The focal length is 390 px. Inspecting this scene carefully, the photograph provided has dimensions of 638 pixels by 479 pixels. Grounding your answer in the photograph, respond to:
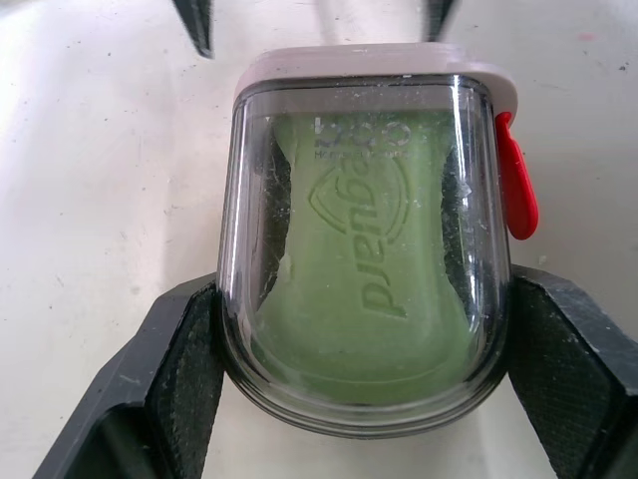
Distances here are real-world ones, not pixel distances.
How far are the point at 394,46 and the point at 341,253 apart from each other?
52 millimetres

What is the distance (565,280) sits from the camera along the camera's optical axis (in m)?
0.075

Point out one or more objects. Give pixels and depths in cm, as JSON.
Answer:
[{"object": "green soap bar", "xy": [358, 278], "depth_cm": 8.1}, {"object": "red latch", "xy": [517, 189], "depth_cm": 9.6}]

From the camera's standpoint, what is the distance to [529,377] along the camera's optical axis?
0.078 m

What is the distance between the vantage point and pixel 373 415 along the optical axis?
7.5 cm

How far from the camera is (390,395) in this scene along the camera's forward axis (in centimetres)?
7.5

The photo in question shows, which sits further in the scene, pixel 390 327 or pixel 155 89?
pixel 155 89

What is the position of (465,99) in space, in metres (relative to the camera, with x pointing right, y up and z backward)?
(0.032, 0.033, -0.089)

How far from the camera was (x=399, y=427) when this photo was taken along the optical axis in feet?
0.247

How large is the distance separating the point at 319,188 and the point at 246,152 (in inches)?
0.79

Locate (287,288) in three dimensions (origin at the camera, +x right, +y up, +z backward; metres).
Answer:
(-0.008, -0.010, -0.081)

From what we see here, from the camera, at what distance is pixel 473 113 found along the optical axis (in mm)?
89

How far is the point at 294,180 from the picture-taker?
8.6 cm

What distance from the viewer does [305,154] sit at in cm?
8.7

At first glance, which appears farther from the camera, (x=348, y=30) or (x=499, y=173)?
(x=348, y=30)

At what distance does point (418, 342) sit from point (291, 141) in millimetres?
51

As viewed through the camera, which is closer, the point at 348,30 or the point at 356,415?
the point at 356,415

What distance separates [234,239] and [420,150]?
1.77 inches
